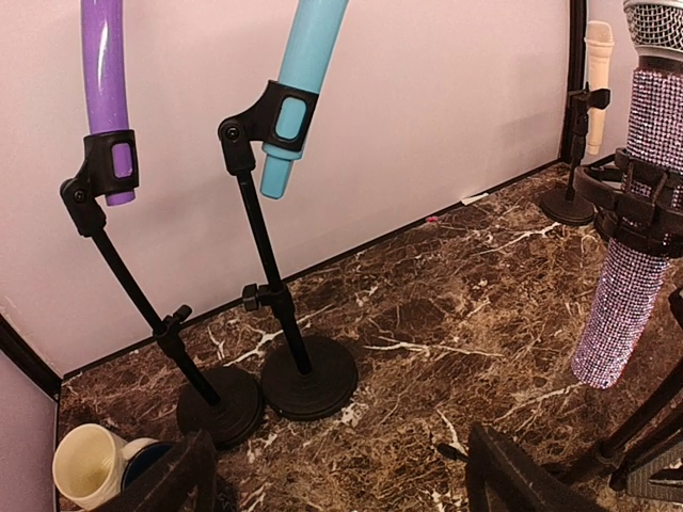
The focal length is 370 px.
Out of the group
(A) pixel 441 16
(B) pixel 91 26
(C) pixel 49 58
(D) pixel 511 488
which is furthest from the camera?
(A) pixel 441 16

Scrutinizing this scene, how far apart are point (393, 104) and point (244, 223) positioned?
280 mm

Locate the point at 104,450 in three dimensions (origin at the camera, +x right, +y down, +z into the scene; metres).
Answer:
(-0.247, 0.209, 0.304)

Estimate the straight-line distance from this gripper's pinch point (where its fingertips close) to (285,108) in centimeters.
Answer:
21.8

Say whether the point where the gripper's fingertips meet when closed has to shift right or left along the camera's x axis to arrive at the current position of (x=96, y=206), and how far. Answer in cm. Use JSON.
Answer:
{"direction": "left", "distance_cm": 17.6}

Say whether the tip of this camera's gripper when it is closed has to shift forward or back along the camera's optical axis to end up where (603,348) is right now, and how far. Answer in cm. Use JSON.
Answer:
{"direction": "forward", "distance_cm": 7.2}

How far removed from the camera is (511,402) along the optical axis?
344mm

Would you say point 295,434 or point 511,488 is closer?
point 511,488

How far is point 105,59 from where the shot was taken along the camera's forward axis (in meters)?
0.205

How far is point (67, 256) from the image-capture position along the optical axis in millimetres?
411

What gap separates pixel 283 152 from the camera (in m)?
0.256

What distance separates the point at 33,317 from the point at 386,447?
528mm

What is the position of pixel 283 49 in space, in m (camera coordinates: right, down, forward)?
(-0.061, -0.258, 0.403)

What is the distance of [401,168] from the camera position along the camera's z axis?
575 mm

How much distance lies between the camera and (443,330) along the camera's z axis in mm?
440

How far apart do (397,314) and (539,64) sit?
58.5 cm

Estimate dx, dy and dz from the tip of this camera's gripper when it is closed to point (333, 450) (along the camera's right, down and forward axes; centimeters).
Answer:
(-0.2, 14.6, 25.1)

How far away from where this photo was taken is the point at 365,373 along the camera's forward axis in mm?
412

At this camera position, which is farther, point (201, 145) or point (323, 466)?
point (201, 145)

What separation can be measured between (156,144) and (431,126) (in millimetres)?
418

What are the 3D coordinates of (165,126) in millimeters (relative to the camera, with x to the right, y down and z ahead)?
(-200, -158, 391)

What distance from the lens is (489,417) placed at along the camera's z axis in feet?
1.106

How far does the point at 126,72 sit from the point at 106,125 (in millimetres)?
176

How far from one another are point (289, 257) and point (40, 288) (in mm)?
392

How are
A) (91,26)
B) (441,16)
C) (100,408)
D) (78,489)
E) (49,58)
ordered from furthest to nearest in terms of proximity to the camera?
(441,16) > (100,408) > (49,58) > (78,489) > (91,26)

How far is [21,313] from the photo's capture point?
411 mm

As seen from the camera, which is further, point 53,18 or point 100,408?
point 100,408
